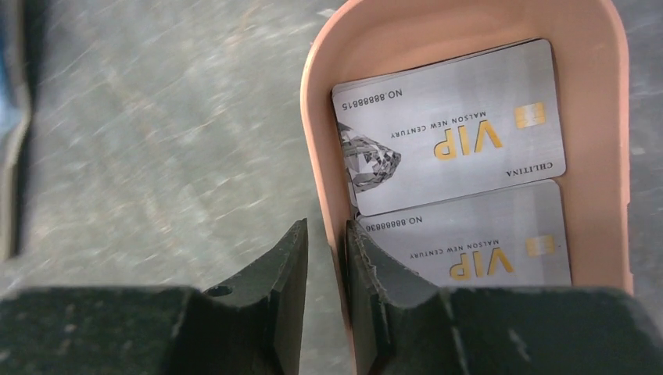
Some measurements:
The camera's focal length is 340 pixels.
Work out how far the silver VIP card near x=449, y=130 is from the camera's viewpoint. I need it in inches. Around 5.5 in.
Can you estimate how wide the silver VIP card near x=449, y=130 actually is? I need it in inches. Around 2.2 in.
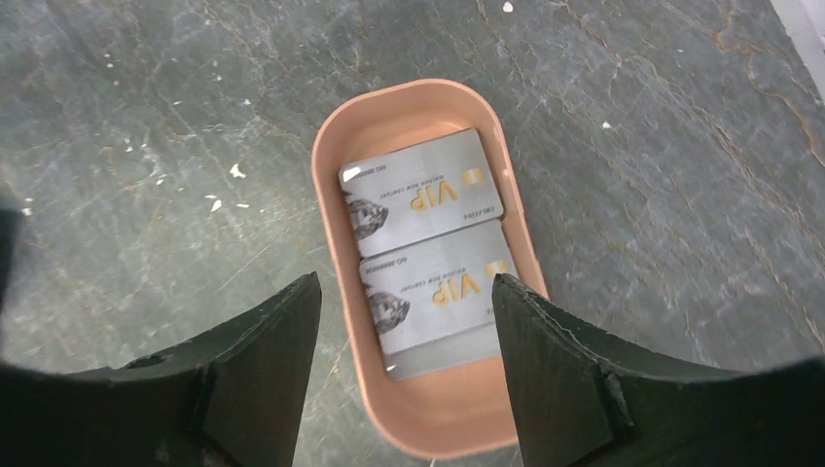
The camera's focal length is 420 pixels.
Work out how far the thin silvery VIP credit card near x=428, y=281 is from the camera's viewpoint. I need it in inches. Around 9.5 in.
Can you estimate how wide the thin silvery VIP credit card near x=428, y=281 actually is? I need it in inches. Around 2.1 in.
